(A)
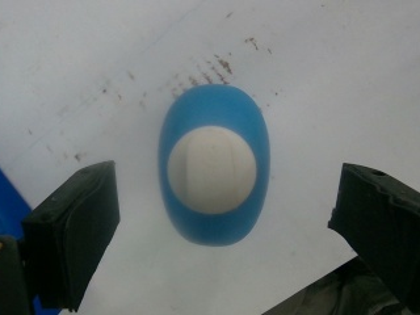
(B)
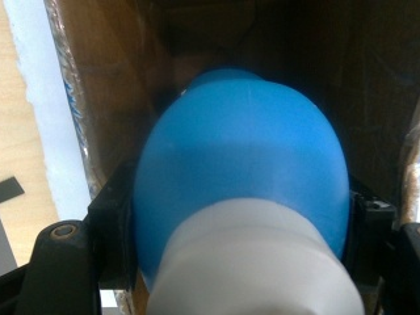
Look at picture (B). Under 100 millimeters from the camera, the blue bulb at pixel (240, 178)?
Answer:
yes
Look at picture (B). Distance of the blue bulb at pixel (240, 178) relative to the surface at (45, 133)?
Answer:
253 millimeters
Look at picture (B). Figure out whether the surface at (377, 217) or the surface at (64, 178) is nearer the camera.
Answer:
the surface at (377, 217)
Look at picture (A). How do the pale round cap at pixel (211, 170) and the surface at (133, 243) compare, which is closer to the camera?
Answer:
the pale round cap at pixel (211, 170)
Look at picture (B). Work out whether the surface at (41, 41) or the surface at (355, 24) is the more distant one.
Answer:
the surface at (41, 41)
